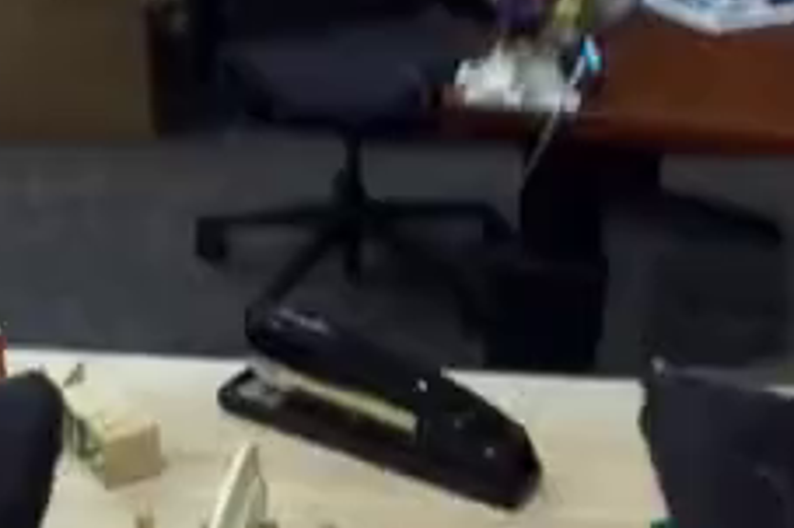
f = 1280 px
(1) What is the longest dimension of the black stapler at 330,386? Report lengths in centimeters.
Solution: 16.0
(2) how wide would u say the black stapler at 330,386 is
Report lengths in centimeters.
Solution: 5.7
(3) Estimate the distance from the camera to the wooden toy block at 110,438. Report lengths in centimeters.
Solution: 63.6
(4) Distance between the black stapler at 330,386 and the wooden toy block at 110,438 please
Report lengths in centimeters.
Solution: 11.8
